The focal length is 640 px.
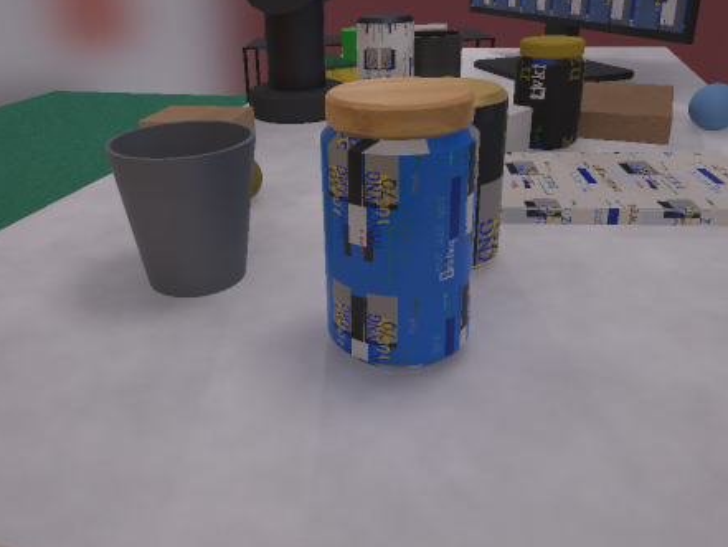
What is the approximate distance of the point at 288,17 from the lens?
719 mm

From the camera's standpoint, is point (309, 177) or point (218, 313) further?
point (309, 177)

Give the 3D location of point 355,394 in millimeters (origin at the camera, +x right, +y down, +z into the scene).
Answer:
(-5, 54, 299)

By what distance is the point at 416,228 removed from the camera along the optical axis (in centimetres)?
27.7

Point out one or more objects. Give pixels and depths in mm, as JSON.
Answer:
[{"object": "cup", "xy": [187, 202], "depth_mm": 342}, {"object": "box", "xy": [626, 113], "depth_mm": 649}, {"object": "jar", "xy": [400, 217], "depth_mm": 274}, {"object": "ball", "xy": [715, 106], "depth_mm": 659}]

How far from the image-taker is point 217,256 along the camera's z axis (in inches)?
14.56

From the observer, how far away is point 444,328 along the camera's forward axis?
30.6 cm

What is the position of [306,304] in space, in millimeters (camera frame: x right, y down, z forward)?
(-35, 17, 371)

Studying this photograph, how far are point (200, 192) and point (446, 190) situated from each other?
0.142 m

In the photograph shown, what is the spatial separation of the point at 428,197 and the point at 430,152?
0.020m

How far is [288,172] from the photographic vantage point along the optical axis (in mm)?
589

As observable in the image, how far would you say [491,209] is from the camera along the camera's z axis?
393 mm

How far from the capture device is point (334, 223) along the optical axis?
0.959 feet

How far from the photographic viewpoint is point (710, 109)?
0.662 meters

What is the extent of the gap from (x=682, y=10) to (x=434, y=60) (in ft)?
0.961

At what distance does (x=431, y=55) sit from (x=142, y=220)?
1.994ft
